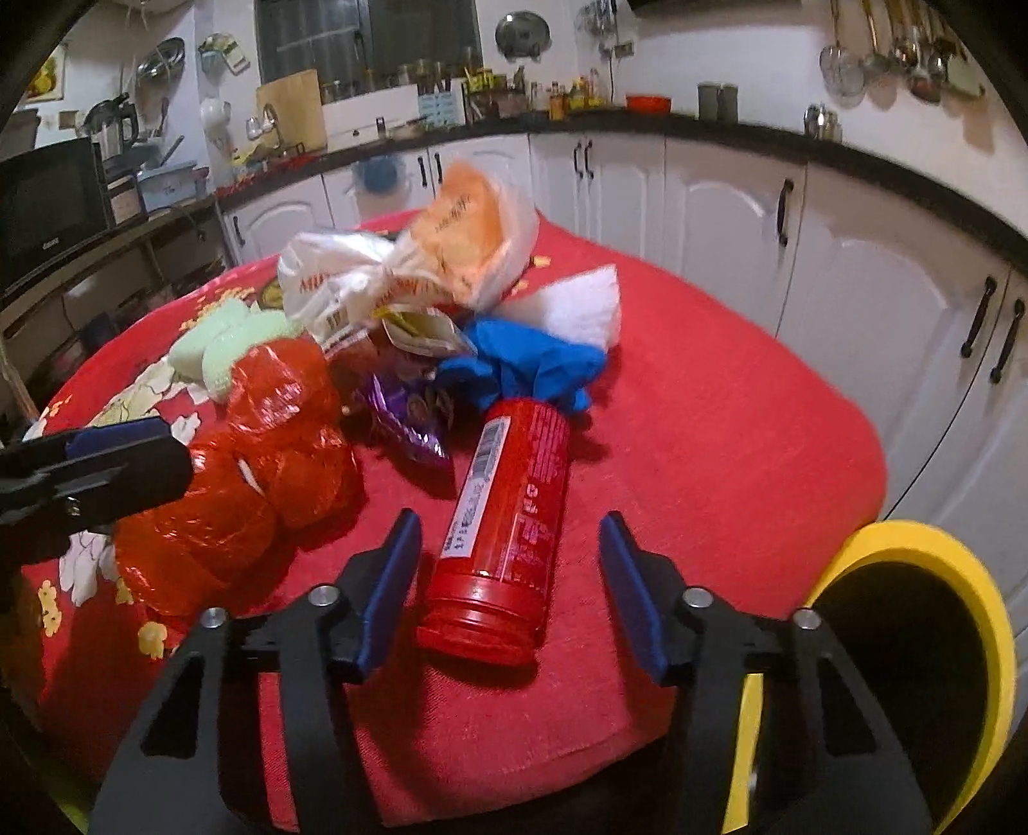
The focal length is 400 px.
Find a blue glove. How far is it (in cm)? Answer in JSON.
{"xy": [519, 360], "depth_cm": 15.1}
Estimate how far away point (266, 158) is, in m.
1.230
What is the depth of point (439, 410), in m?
0.166
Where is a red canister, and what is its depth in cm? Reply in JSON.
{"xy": [494, 569], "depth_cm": 10.1}
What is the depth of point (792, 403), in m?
0.170
